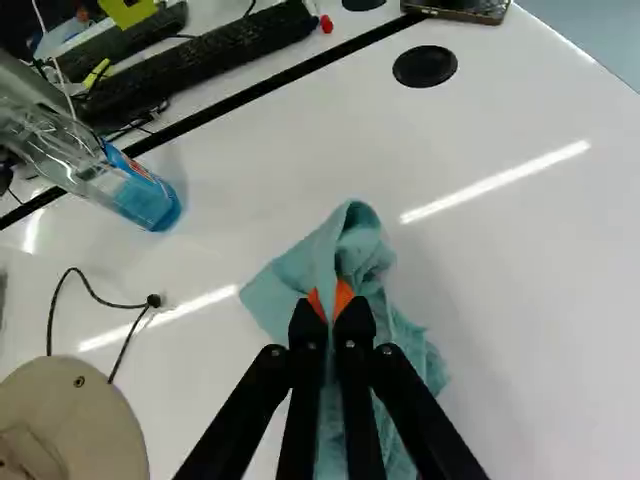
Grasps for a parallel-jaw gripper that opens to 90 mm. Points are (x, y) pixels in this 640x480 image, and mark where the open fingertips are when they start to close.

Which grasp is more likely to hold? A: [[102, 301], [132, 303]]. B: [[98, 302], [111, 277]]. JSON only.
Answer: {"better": "B", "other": "finger_hits_object"}

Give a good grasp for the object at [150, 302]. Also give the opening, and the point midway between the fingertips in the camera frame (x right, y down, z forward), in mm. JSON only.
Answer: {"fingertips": [[106, 321], [127, 283]], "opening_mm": 50, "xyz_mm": [-268, 68, 297]}

